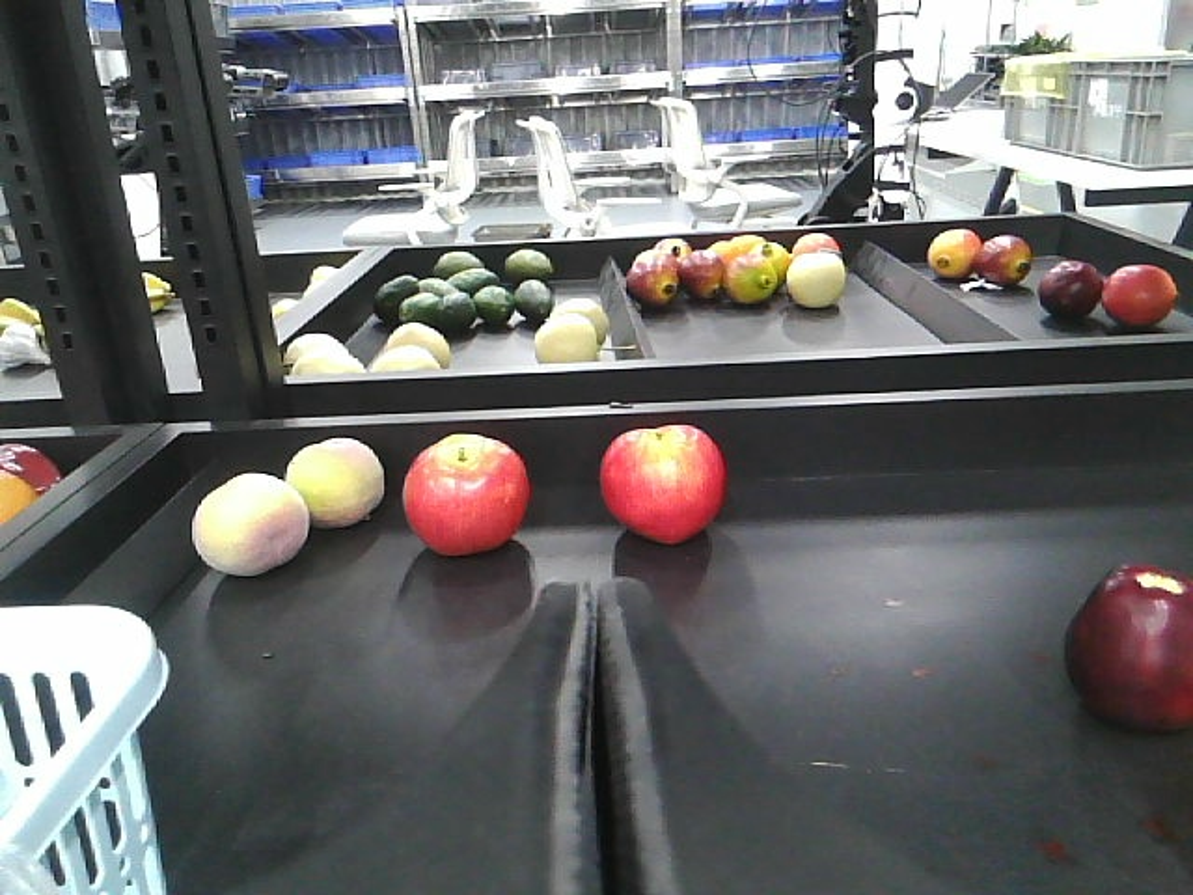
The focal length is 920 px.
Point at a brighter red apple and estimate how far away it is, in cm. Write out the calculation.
Location: (1128, 642)
Edges: (1128, 565), (1128, 726)
Apparent size = 726 - 565 = 161 px
Physical size ~ 8.3 cm
Distance from the camera = focal length * physical size / apparent size = 920 * 8.3 / 161 = 47.4 cm
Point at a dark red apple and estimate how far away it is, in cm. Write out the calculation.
Location: (664, 476)
Edges: (601, 484), (726, 484)
Apparent size = 726 - 601 = 125 px
Physical size ~ 9.7 cm
Distance from the camera = focal length * physical size / apparent size = 920 * 9.7 / 125 = 71.4 cm
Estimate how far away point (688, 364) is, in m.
0.911
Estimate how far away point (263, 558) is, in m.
0.696
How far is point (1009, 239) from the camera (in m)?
1.355
